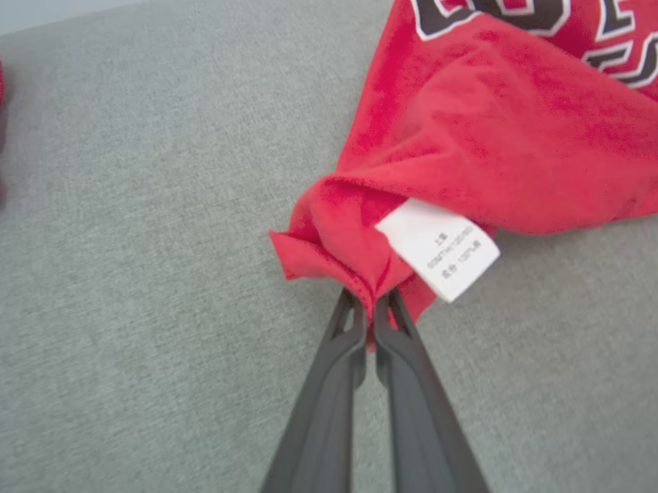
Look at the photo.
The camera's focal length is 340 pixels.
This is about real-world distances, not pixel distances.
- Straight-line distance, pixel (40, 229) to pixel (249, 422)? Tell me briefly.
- Estimated: 5.5 in.
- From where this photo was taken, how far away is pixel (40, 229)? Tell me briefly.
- 6.8 in.
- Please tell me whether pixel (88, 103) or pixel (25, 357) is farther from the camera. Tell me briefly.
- Pixel (88, 103), it's more distant.
